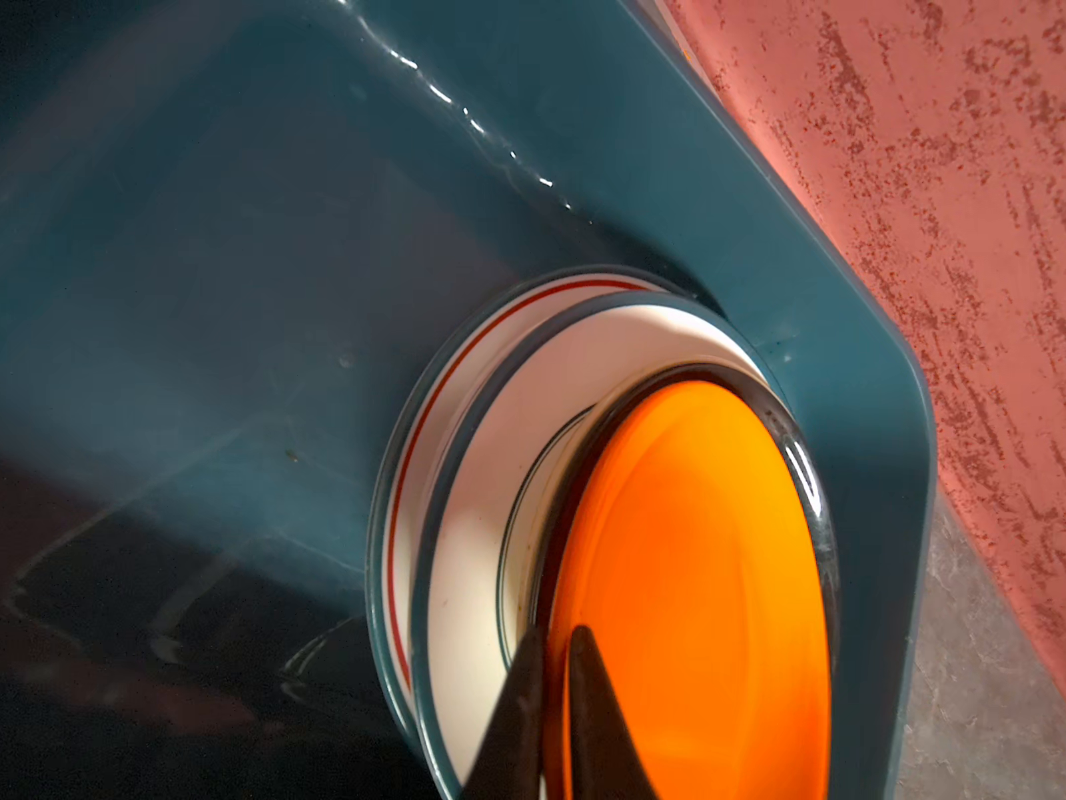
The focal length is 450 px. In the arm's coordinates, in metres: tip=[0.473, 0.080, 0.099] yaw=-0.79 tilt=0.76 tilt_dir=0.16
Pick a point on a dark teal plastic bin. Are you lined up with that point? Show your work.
Dark teal plastic bin: at (613, 139)
Spot straight below the gripper: (492, 611)
Error right in the picture ≈ 0.048 m
Error up in the picture ≈ 0.151 m
Picture right, in the arm's axes = (cos(yaw), sin(yaw)) = (cos(-0.79), sin(-0.79)) = (0.704, -0.710)
Picture up, in the arm's axes = (-sin(yaw), cos(yaw)) = (0.710, 0.704)
Move = error right * picture right + error up * picture up = 0.048 * (0.704, -0.710) + 0.151 * (0.710, 0.704) = (0.141, 0.072) m
Goal = tip + move = (0.473, 0.080) + (0.141, 0.072) = (0.614, 0.152) m
Length of the move = sqrt(0.141^2 + 0.072^2) = 0.158 m
Lined up (within 0.02 m)? 0.158 >= 0.02, so no
